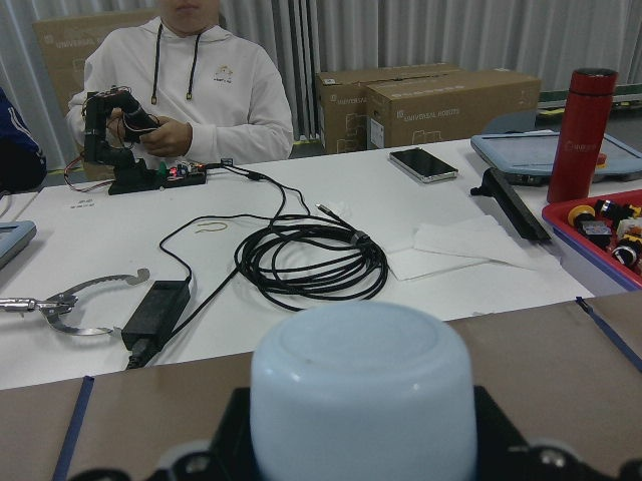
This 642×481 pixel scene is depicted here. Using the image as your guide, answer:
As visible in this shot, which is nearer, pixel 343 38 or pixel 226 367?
pixel 226 367

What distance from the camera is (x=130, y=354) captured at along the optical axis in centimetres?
55.9

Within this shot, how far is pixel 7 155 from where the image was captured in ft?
3.96

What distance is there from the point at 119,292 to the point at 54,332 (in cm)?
9.8

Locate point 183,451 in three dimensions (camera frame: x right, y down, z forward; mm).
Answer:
(-107, 162, 357)

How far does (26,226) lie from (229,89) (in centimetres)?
67.4

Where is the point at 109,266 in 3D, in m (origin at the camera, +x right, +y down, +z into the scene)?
(-0.333, 0.040, 0.728)

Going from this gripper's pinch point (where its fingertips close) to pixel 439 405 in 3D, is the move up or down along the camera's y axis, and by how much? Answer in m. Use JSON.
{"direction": "up", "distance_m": 0.019}

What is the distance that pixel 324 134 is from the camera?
299.9cm

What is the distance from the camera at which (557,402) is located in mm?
374

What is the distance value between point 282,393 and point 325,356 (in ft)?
0.05

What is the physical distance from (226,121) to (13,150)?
570mm

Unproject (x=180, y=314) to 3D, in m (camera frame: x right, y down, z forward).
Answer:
(-0.186, 0.096, 0.607)

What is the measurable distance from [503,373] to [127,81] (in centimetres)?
120.6

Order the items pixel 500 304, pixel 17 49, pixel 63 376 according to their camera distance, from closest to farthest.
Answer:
pixel 63 376 → pixel 500 304 → pixel 17 49

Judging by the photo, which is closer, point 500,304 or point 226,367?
point 226,367

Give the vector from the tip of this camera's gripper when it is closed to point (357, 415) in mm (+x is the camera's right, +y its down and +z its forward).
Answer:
(-4, -19, -56)

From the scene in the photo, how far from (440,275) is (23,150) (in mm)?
1217

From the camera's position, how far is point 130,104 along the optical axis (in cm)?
101.5

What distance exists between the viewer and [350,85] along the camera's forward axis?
2.83 metres

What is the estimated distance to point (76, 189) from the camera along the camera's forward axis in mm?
1000

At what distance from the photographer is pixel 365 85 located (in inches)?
110.76

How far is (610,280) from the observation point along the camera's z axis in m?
0.60

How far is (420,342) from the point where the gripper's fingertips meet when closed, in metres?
0.05

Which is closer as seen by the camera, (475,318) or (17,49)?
(475,318)

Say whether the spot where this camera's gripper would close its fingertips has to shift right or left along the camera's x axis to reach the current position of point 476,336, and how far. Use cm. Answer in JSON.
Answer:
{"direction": "right", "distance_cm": 13.4}

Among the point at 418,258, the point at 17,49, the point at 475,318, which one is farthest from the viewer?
the point at 17,49
